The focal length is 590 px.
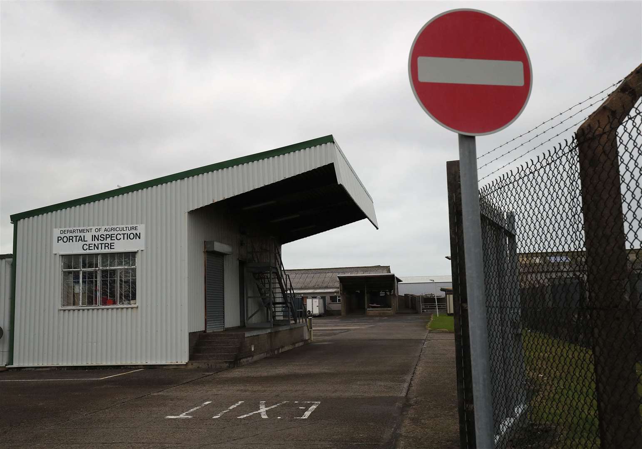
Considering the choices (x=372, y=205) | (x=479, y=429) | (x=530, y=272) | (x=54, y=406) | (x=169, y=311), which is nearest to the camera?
(x=479, y=429)

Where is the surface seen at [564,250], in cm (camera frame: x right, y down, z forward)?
(156, 17, 379)

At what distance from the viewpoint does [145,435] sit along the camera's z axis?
715 centimetres

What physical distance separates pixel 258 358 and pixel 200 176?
5295mm

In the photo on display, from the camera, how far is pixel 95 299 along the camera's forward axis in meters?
15.5

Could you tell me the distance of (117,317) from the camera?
15156 millimetres

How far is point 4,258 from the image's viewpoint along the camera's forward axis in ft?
52.6

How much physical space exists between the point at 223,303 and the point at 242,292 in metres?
2.04

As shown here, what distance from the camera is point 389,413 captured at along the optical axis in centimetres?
811

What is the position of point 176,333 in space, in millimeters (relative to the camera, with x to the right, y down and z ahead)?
(-3577, 2710, 14719)

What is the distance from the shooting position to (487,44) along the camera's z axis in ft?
9.73

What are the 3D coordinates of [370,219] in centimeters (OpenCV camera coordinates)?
(163, -17, 1964)

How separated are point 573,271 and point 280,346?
52.5ft

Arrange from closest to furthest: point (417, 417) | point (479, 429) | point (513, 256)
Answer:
point (479, 429) < point (513, 256) < point (417, 417)

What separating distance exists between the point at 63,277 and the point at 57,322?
3.89 feet

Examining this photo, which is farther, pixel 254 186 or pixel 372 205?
pixel 372 205

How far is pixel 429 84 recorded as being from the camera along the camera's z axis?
9.71 ft

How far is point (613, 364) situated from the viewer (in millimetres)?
3488

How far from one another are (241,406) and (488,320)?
4.90 metres

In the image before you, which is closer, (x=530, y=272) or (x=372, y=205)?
(x=530, y=272)

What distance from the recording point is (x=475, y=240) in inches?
108

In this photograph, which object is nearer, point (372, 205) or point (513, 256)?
point (513, 256)

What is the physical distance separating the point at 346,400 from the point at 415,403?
113cm
